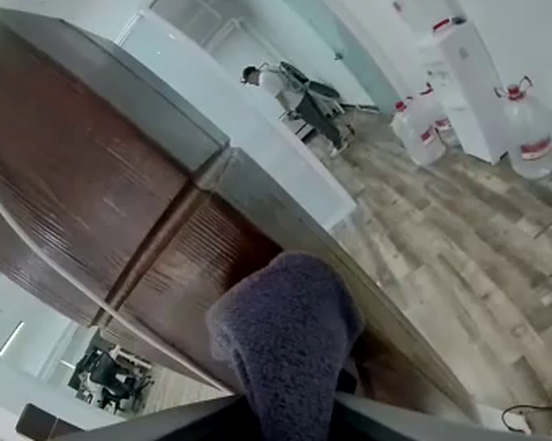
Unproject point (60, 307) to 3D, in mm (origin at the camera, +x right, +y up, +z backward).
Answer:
(-144, -50, -127)

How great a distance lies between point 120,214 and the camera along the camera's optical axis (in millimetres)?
107

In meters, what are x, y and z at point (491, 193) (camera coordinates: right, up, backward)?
(1.236, 0.215, -1.165)

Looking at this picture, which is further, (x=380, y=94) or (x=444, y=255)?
(x=380, y=94)

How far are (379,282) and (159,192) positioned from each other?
1.515 m

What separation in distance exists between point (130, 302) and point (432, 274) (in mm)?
1394

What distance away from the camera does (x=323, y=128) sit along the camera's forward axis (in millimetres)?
3269

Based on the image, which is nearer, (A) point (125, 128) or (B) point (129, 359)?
(A) point (125, 128)

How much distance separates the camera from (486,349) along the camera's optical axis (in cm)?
69.3

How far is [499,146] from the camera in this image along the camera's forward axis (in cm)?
121.6

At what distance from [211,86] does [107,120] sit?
6.937ft

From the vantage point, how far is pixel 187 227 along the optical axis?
112mm

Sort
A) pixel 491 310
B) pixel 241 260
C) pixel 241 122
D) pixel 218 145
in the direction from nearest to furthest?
pixel 241 260 < pixel 218 145 < pixel 491 310 < pixel 241 122

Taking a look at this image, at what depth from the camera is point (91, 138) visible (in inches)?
3.63

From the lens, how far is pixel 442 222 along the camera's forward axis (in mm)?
1325

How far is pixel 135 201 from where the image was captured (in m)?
0.105

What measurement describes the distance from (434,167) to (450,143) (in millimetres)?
269
